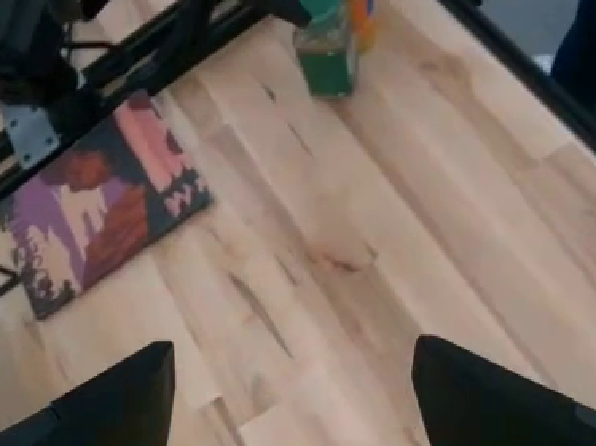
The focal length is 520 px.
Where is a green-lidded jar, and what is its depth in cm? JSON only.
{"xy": [322, 42], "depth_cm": 41.7}
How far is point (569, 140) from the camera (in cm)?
41.6
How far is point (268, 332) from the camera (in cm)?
44.7
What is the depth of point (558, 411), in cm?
7.1
